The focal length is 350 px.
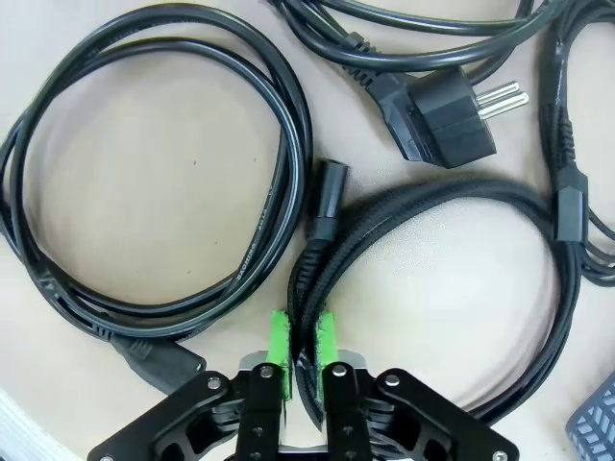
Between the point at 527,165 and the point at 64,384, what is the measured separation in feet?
0.981

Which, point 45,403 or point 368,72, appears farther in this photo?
point 45,403

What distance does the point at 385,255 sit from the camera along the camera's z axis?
0.154 metres

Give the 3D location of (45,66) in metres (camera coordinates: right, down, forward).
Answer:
(-0.132, -0.087, 0.123)

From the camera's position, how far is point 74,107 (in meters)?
0.131

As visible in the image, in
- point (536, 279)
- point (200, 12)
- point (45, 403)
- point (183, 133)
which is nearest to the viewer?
point (200, 12)

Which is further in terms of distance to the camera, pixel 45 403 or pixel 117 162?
pixel 45 403

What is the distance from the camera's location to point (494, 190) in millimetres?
139

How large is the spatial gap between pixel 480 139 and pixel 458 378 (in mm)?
135

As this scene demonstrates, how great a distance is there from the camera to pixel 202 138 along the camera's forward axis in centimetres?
13.8

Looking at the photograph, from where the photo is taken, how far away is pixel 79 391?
176 mm

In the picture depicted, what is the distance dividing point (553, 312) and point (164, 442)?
0.206m

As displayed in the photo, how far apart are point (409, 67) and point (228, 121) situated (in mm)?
75

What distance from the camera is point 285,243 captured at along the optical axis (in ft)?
0.466

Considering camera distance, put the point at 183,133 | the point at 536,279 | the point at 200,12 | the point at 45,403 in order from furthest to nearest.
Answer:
the point at 45,403 → the point at 536,279 → the point at 183,133 → the point at 200,12

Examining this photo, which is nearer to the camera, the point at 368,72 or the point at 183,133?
the point at 368,72

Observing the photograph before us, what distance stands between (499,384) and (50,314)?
274 millimetres

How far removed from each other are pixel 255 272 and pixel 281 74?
0.264 feet

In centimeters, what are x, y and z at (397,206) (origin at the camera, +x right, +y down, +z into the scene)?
(3.7, -1.3, 14.0)

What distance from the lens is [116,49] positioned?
0.120 m

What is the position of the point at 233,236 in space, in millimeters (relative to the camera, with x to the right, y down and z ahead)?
(-32, -1, 150)

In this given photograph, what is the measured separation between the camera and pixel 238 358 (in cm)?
16.8

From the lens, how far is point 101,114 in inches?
5.23
